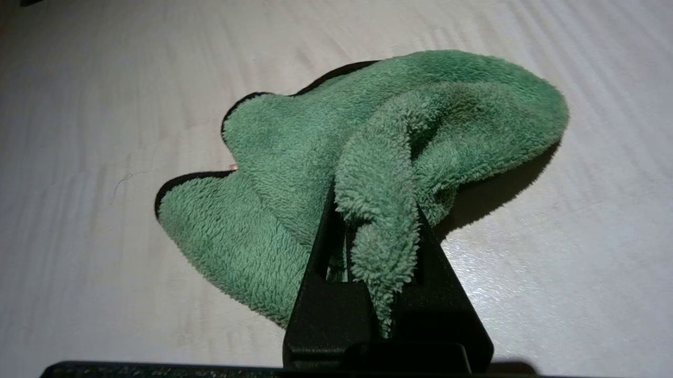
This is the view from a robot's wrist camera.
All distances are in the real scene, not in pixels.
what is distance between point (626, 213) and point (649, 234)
I'd say 0.4 in.

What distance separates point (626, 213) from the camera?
Approximately 5.6 in.

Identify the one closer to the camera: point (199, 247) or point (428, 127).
Should be point (428, 127).

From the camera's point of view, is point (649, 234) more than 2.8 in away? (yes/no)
yes

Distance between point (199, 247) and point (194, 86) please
Straight line: 5.7 in.

